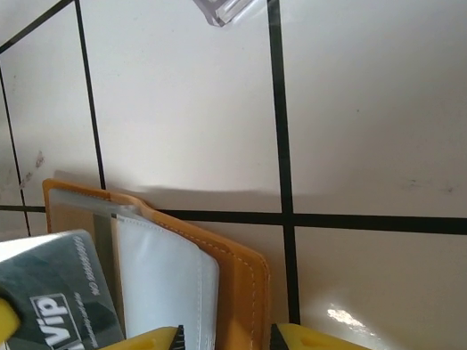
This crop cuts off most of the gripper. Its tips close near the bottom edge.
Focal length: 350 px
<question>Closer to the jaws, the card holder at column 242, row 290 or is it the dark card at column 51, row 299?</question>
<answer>the card holder</answer>
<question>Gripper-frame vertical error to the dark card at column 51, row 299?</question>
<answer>2.4 cm down</answer>
